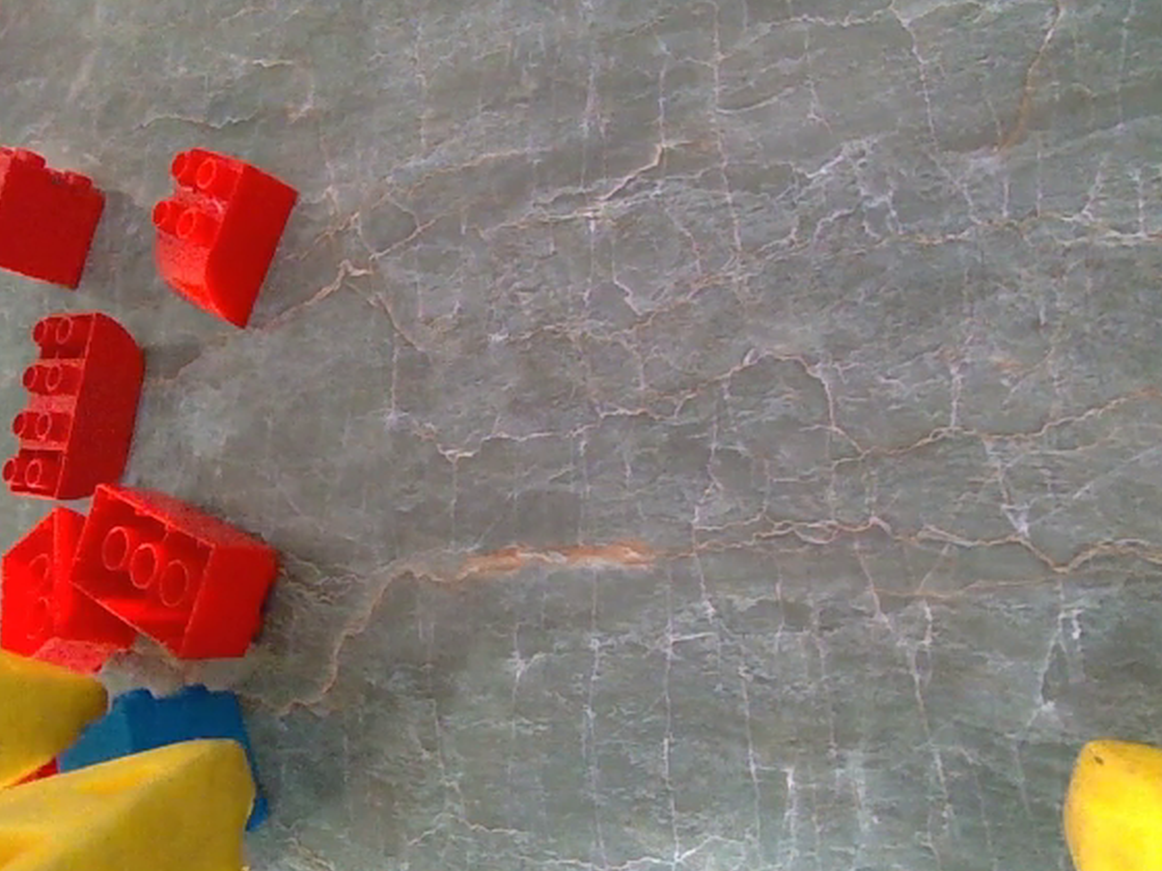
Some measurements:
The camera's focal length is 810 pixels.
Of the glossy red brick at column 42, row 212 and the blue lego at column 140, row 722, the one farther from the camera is the glossy red brick.
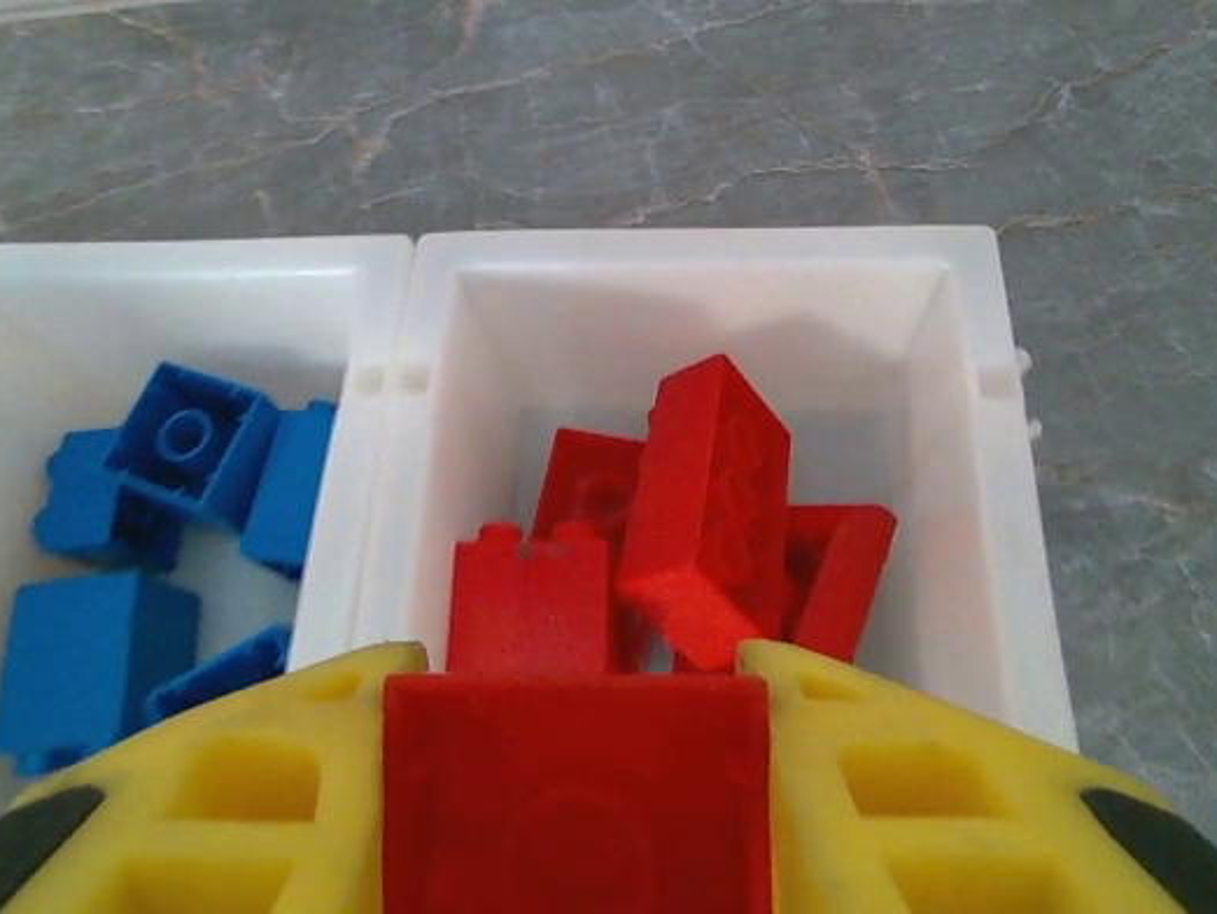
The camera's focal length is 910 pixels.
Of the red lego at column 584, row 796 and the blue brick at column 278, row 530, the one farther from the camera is the blue brick.
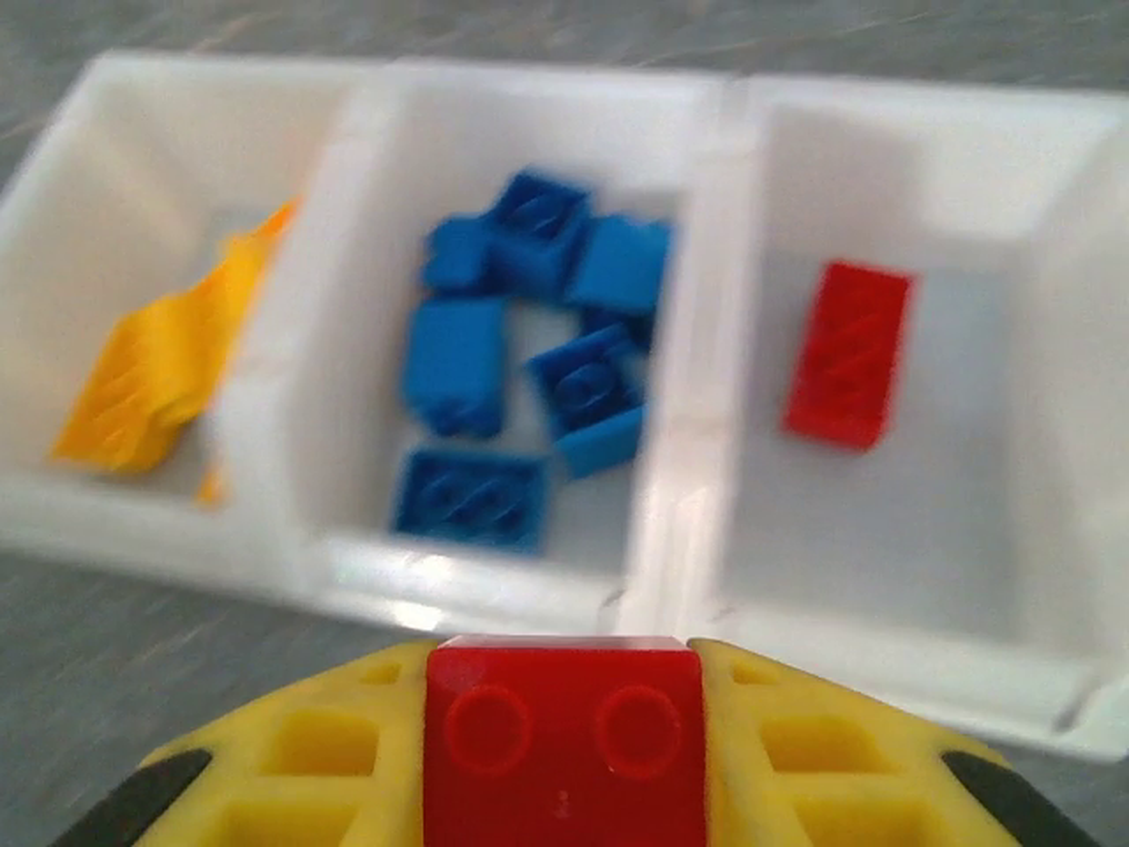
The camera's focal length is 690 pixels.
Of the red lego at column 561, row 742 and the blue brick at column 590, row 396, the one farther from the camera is the blue brick.
